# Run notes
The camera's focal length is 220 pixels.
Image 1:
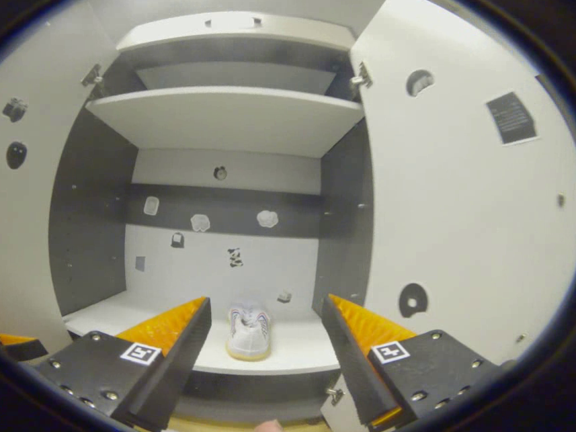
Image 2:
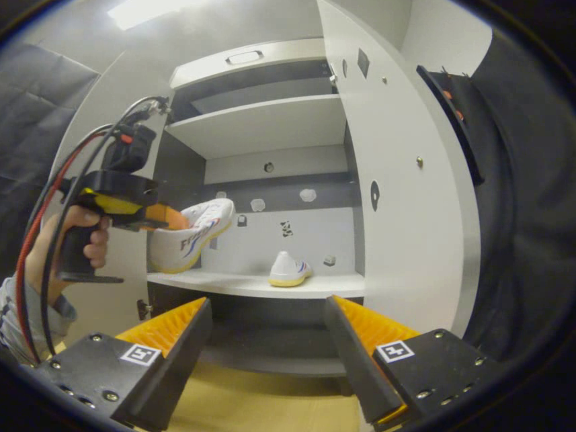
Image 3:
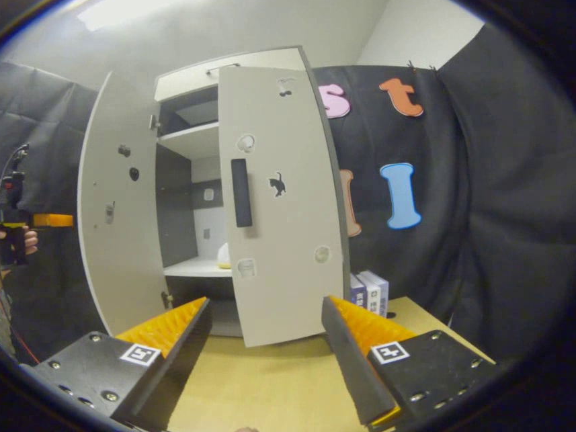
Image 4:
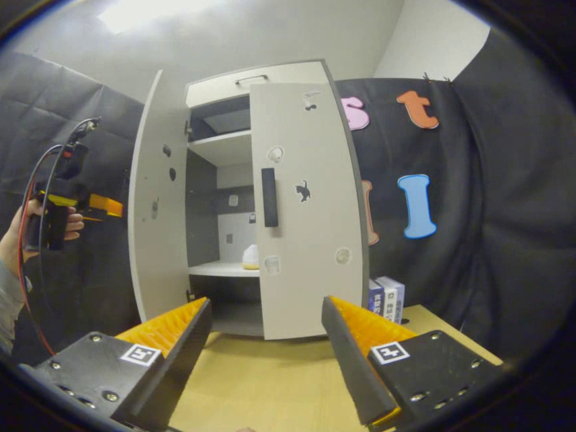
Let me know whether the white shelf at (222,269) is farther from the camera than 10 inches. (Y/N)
Y.
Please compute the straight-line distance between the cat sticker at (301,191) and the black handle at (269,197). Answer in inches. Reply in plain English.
Approximately 3.2 inches.
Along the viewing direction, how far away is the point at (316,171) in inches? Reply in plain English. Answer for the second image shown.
I'd say 26.3 inches.
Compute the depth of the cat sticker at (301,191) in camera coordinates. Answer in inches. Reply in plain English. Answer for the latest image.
The camera is 20.5 inches from the cat sticker at (301,191).
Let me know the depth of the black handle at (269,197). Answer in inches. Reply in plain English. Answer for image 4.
Roughly 19.6 inches.
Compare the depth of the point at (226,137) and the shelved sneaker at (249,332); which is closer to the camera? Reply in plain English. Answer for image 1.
I'd say the shelved sneaker at (249,332).
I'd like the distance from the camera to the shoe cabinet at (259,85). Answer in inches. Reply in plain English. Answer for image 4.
Approximately 20.9 inches.
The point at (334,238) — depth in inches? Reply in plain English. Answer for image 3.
It's roughly 18.6 inches from the lens.
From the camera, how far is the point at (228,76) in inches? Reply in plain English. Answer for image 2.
19.1 inches or so.
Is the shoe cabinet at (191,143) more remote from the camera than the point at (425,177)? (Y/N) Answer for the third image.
N.
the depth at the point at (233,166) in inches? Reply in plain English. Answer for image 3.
It's 15.9 inches away.
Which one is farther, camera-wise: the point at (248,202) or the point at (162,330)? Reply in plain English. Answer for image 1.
The farther one is the point at (248,202).
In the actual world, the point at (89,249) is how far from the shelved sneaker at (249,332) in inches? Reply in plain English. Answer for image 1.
Around 13.9 inches.
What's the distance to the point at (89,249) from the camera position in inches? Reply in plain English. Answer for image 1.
It's roughly 11.3 inches from the lens.
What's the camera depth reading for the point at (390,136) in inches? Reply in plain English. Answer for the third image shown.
Roughly 33.5 inches from the viewpoint.
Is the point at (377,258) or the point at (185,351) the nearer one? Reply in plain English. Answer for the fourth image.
The point at (185,351).
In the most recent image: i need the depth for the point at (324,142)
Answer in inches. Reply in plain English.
Estimated at 20.8 inches.
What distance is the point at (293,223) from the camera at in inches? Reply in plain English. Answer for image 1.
Close to 21.0 inches.
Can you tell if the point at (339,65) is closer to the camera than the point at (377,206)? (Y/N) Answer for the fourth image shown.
N.
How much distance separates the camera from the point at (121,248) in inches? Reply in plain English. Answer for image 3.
Approximately 14.4 inches.
